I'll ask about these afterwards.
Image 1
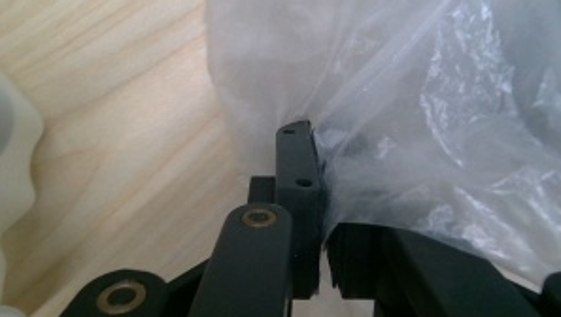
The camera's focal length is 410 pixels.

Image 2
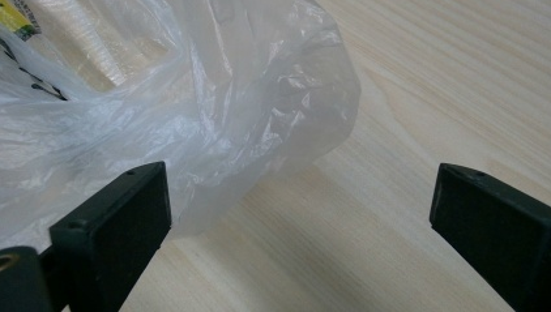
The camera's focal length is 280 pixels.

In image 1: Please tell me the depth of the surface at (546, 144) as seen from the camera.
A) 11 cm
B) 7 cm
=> A
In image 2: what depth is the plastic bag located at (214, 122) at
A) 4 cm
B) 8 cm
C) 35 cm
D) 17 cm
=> D
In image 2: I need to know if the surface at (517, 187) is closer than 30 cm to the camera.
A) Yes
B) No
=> A
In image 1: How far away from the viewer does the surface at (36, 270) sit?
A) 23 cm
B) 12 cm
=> B
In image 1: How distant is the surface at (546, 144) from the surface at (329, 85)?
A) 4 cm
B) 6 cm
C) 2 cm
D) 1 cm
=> B
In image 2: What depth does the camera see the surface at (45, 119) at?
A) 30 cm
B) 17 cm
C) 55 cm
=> B
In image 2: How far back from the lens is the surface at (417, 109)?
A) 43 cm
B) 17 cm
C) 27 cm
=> B
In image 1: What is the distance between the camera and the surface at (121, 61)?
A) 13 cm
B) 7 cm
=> A
